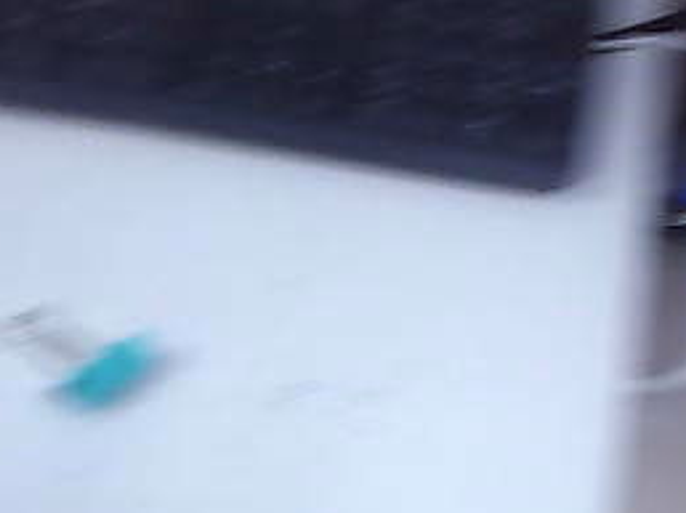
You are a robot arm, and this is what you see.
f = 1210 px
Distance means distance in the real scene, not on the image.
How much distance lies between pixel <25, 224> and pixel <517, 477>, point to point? 18.6cm
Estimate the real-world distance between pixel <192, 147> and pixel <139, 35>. 4.6cm
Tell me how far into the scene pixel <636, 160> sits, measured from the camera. 45.1cm
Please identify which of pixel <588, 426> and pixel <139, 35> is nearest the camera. pixel <588, 426>
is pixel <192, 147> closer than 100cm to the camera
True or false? true
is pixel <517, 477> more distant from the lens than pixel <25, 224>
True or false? false
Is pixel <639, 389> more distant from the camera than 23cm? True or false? true
